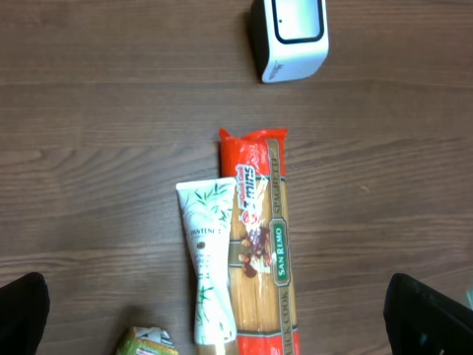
Where is the green packet at <147, 340> relative to my fingertips, in my own frame? Reply in plain English.
I'd say 6.6cm left, 22.8cm down and 15.4cm forward.

In 3D, how far are the fingertips from the orange spaghetti pack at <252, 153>? Reply in plain English.
About 31.7cm from the orange spaghetti pack.

fingertips to the white tube, forward component along the gripper's axis only? Reply in plain English.
26.7cm forward.

The white barcode scanner, relative to the gripper: left side or right side? Reply in plain English.
Right for the white barcode scanner.

